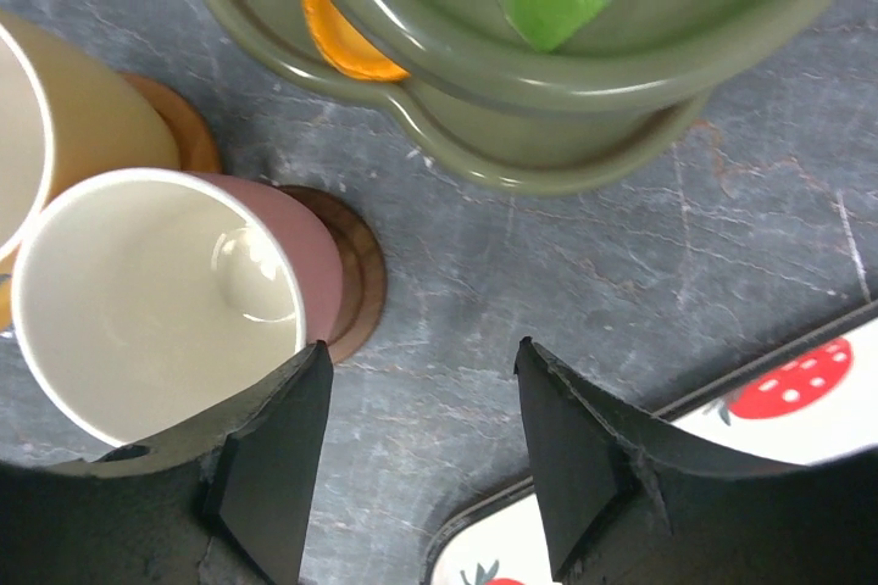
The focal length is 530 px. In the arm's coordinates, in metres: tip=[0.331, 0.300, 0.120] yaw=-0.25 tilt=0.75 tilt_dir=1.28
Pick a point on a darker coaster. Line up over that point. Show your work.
Darker coaster: pixel (365, 287)
Where the gripper would land: (418, 298)
Error right in the image ≈ -0.025 m
Error up in the image ≈ 0.007 m
Image right, in the arm's axes = (cos(yaw), sin(yaw)) = (cos(-0.25), sin(-0.25)) = (0.969, -0.247)
Image up, in the arm's axes = (-sin(yaw), cos(yaw)) = (0.247, 0.969)
Move = error right * image right + error up * image up = -0.025 * (0.969, -0.247) + 0.007 * (0.247, 0.969) = (-0.022, 0.013) m
New position = tip + move = (0.331, 0.300) + (-0.022, 0.013) = (0.309, 0.313) m
Length of the move = sqrt((-0.022)^2 + 0.013^2) = 0.026 m
Lined up before the move (within 0.02 m)? 0.026 >= 0.02, so no
